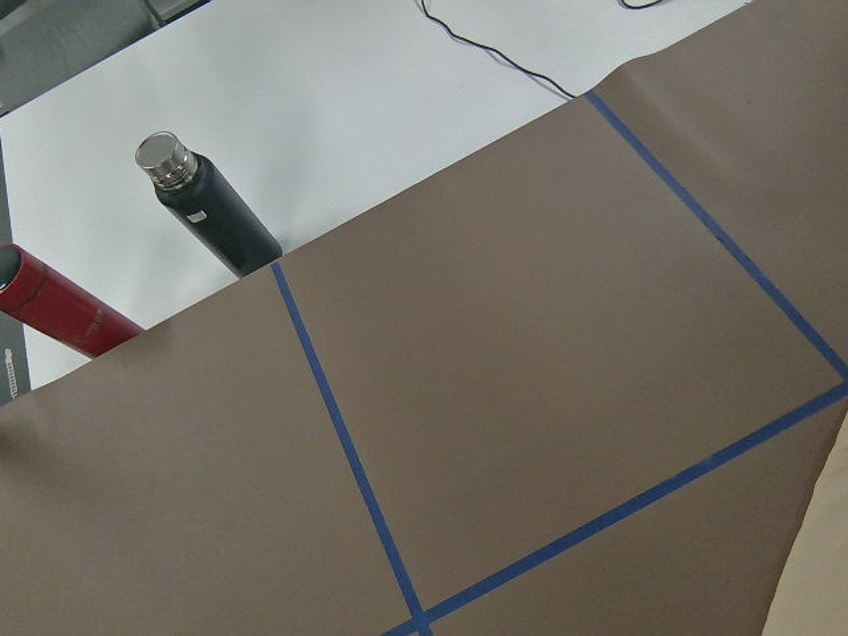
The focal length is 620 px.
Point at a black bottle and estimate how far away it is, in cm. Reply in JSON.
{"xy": [190, 186], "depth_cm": 65.0}
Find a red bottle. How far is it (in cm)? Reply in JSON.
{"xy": [36, 294], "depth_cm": 61.1}
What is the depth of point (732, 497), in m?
0.48
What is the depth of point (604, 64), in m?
0.83
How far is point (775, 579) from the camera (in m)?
0.45
